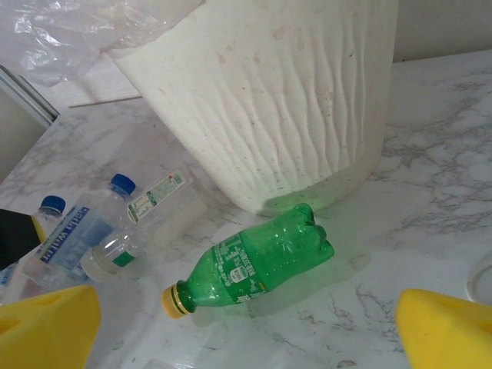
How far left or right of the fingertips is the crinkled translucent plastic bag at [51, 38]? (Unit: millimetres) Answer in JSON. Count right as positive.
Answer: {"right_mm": -97}
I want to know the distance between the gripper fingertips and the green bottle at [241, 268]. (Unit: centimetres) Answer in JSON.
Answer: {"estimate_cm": 16.1}
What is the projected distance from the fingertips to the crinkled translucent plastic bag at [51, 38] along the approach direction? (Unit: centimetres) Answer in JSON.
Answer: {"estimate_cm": 9.3}
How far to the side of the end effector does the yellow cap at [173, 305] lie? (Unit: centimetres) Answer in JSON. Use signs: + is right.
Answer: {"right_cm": -6.7}
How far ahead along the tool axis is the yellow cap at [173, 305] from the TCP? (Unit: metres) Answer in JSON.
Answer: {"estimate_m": 0.132}
